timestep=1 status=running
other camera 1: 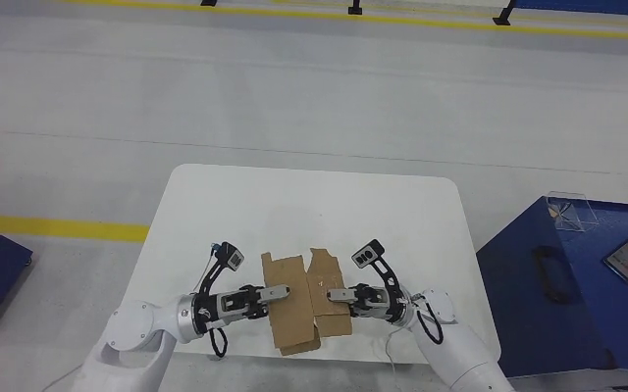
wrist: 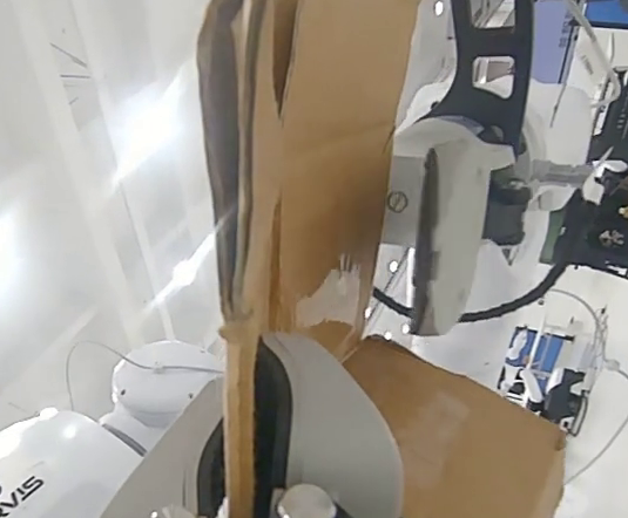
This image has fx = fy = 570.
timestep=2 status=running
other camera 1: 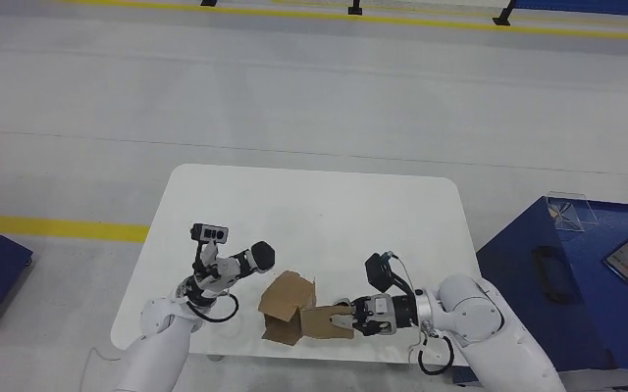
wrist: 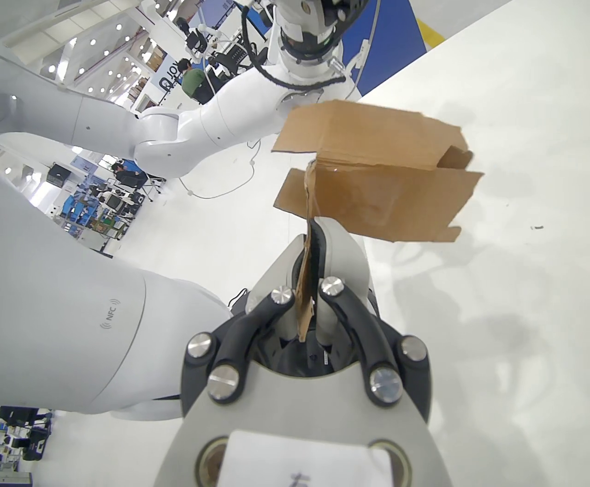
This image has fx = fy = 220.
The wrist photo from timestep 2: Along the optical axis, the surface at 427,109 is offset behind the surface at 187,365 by 0.36m.
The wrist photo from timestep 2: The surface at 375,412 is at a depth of 0.05m.
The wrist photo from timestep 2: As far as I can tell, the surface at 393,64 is 1.23m from the camera.
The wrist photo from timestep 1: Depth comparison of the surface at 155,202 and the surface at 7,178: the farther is the surface at 155,202.
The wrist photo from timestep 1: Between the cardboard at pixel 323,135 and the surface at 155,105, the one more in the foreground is the cardboard at pixel 323,135.
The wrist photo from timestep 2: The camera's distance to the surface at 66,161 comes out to 3.81m.
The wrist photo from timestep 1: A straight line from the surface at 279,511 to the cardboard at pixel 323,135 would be 0.09m long.
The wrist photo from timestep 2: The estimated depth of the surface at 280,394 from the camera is 0.06m.
